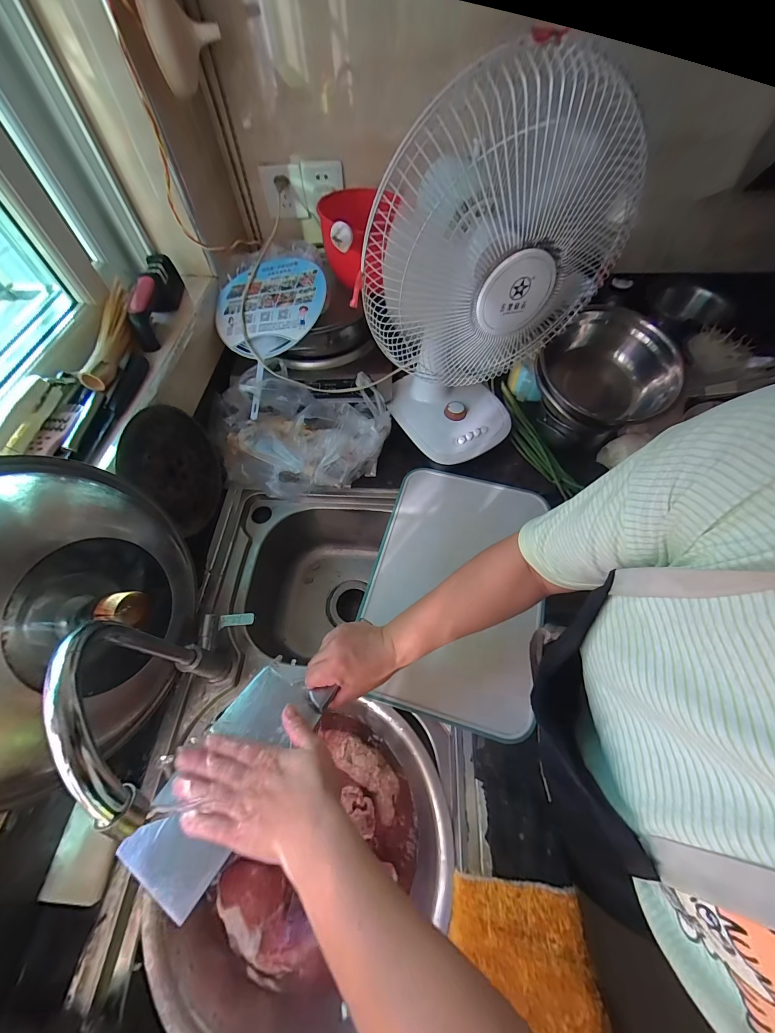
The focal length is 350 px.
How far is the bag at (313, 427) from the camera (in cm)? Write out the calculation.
Edges: (215, 430), (390, 430)
Physical span across the line of sight ≈ 32.2 cm
Apparent span = 390 - 215 = 175 px
Distance from the camera = focal length · physical span / apparent span = 350 · 32.2 / 175 = 64.4 cm
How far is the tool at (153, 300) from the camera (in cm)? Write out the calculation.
Edges: (172, 262), (136, 339)
Physical span across the line of sight ≈ 14.7 cm
Apparent span = √((172 - 136)² + (339 - 262)²) = 85 px
Distance from the camera = focal length · physical span / apparent span = 350 · 14.7 / 85 = 60.5 cm
